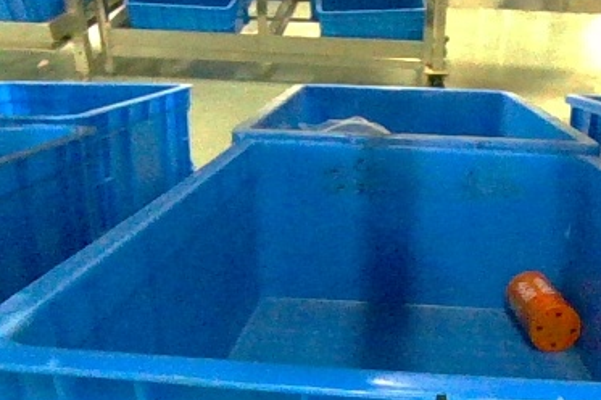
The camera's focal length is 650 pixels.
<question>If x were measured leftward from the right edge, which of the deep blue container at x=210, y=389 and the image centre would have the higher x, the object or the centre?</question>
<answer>the object</answer>
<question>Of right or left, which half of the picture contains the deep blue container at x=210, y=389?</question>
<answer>left</answer>
